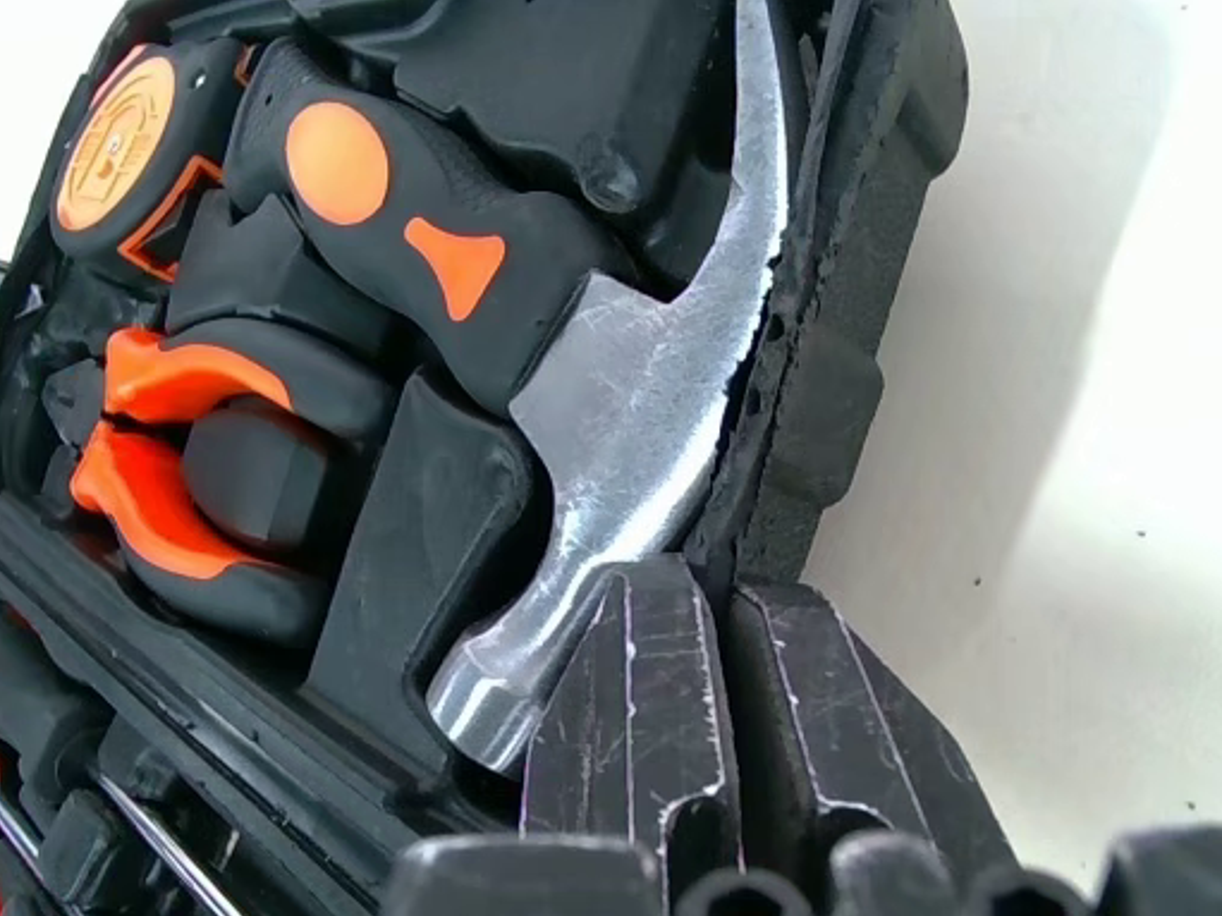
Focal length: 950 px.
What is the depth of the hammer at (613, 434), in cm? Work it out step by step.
Physical size ≈ 7.7 cm
Endpoints: (445, 733), (785, 131)
Size in the image = √((785 - 445)² + (733 - 131)²) = 691 px
Distance from the camera = focal length × physical size / size in the image = 950 × 7.7 / 691 = 10.6 cm
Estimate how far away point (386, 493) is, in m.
0.13
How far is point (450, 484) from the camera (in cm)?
12.1
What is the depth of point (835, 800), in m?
0.06
